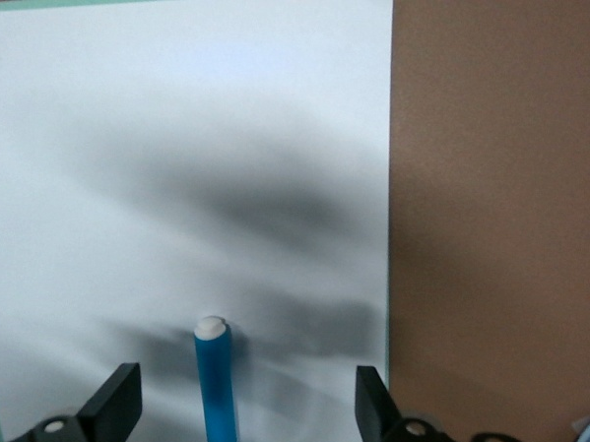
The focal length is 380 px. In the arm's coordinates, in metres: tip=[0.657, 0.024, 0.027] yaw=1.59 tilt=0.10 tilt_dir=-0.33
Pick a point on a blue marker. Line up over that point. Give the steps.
Blue marker: pixel (212, 334)
Going straight down, the gripper lands at: (257, 343)
Error right in the image ≈ -0.020 m
Error up in the image ≈ 0.010 m
Image right, in the arm's axes = (cos(yaw), sin(yaw)) = (cos(1.59), sin(1.59)) = (-0.019, 1.000)
Image up, in the arm's axes = (-sin(yaw), cos(yaw)) = (-1.000, -0.019)
Move = error right × image right + error up × image up = -0.020 × (-0.019, 1.000) + 0.010 × (-1.000, -0.019) = (-0.010, -0.020) m
New position = tip + move = (0.657, 0.024) + (-0.010, -0.020) = (0.647, 0.004) m
Distance to move = √((-0.010)² + (-0.020)²) = 0.022 m
Lined up before moving (within 0.02 m)? 0.022 ≥ 0.02, so no
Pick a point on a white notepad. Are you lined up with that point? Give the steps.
White notepad: pixel (174, 161)
Going straight down, the gripper lands at: (257, 343)
Error right in the image ≈ -0.035 m
Error up in the image ≈ 0.091 m
Image right, in the arm's axes = (cos(yaw), sin(yaw)) = (cos(1.59), sin(1.59)) = (-0.019, 1.000)
Image up, in the arm's axes = (-sin(yaw), cos(yaw)) = (-1.000, -0.019)
Move = error right × image right + error up × image up = -0.035 × (-0.019, 1.000) + 0.091 × (-1.000, -0.019) = (-0.090, -0.037) m
New position = tip + move = (0.657, 0.024) + (-0.090, -0.037) = (0.567, -0.013) m
Distance to move = √((-0.090)² + (-0.037)²) = 0.097 m
Lined up (within 0.02 m)? 0.097 ≥ 0.02, so no
